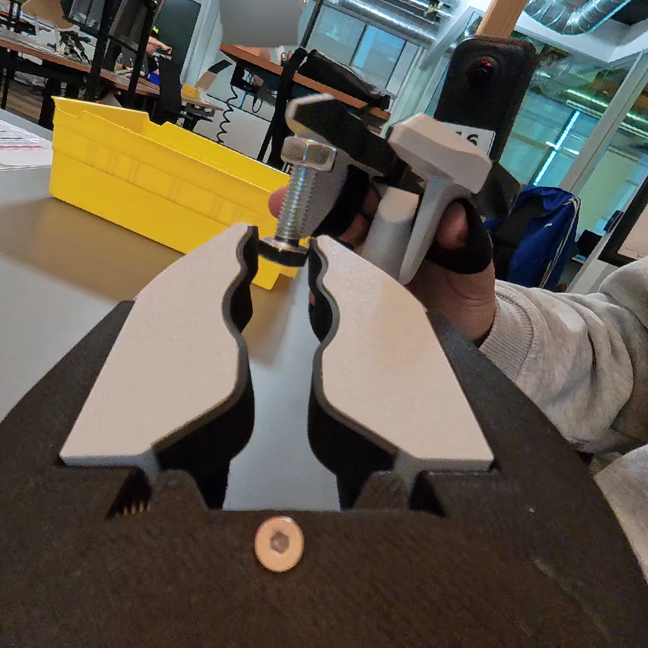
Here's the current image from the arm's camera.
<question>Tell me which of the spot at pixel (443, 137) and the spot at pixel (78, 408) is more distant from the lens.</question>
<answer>the spot at pixel (443, 137)</answer>
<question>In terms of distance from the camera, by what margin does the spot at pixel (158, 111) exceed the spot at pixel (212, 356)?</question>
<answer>around 304.7 cm</answer>
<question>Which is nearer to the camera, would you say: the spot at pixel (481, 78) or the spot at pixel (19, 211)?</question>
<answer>the spot at pixel (481, 78)</answer>
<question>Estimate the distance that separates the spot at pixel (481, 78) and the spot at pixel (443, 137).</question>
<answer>around 13.1 cm</answer>
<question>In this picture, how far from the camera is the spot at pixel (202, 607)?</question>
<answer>around 4.9 cm</answer>
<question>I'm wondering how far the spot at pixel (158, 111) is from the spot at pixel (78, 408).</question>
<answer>around 382.9 cm</answer>
